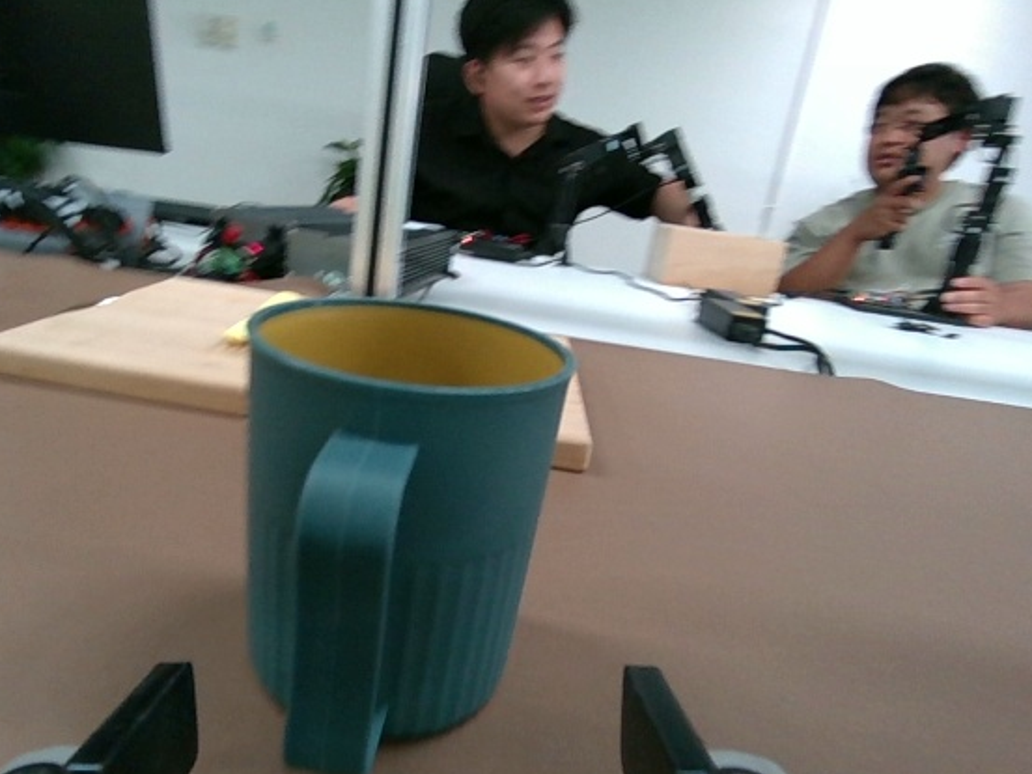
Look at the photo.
Question: how long the cup is? I need it in centimetres.
Answer: 11.9

Question: Depth to the cup, please. I need it in centimetres.
Answer: 14.5

Question: would the cup be more than 12 centimetres across
Return a boolean.
Answer: false

Question: what is distance of the handle near (349, 504) to the camera
I need it in centimetres.
Answer: 13.2

Question: How far does the handle near (349, 504) sit from the cup near (404, 420)? I need it in centimetres.
Answer: 2.2

